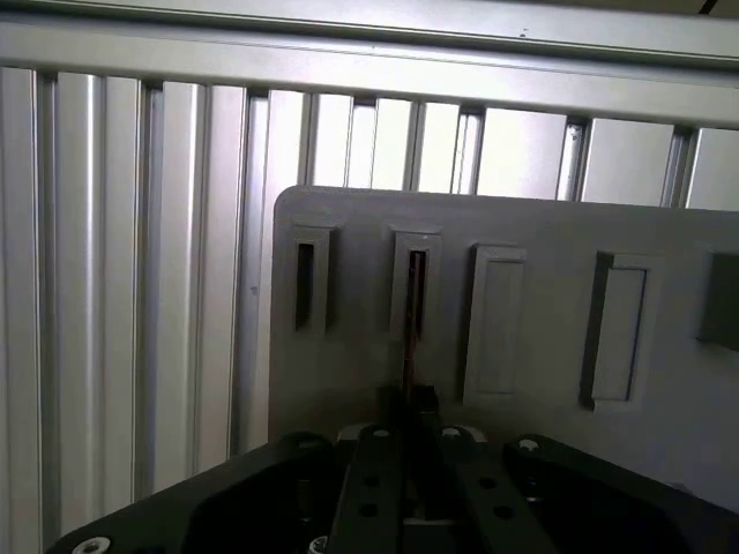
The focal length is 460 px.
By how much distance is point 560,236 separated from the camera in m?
0.16

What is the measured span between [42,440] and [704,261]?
0.886 ft

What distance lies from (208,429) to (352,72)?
15.1cm

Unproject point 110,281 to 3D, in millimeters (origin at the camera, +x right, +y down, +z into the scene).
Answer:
(-103, 0, 179)

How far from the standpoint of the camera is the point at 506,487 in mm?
87

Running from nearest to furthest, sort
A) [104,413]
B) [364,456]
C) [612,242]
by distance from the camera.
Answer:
[364,456]
[612,242]
[104,413]

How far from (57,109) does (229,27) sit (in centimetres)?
7.3

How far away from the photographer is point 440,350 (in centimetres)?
17.0

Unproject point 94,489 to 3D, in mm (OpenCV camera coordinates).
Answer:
(-117, 88, 191)

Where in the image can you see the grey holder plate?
[543,219]

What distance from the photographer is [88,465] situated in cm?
19.0

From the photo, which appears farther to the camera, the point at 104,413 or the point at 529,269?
the point at 104,413

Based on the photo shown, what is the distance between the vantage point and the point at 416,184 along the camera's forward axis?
0.560 feet

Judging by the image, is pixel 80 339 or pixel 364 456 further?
pixel 80 339

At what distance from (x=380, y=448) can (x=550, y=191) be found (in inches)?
4.49

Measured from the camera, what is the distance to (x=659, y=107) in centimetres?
16.4

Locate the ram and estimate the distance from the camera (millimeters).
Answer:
(413, 302), 160 millimeters

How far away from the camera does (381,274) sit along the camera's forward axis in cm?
16.6

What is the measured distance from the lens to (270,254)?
0.574 ft
